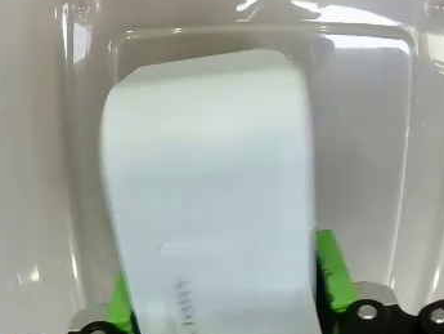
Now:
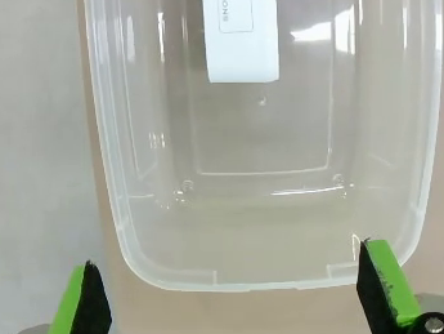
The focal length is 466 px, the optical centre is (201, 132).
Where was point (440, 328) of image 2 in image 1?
on the gripper
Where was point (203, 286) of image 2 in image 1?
out of view
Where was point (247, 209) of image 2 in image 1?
out of view
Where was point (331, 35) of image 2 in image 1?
hidden
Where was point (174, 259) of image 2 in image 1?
out of view
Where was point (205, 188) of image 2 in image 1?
out of view
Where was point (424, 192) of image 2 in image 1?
out of view
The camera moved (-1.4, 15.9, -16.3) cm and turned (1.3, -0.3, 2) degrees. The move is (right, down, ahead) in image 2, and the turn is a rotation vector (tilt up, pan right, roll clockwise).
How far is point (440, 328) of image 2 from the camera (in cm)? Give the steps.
In image 1: it moves with the camera, so can't triangulate
Depth by eye ≈ 8.8 cm
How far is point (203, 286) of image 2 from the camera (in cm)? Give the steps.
In image 1: out of view, so can't triangulate
Depth by eye ≈ 30.9 cm
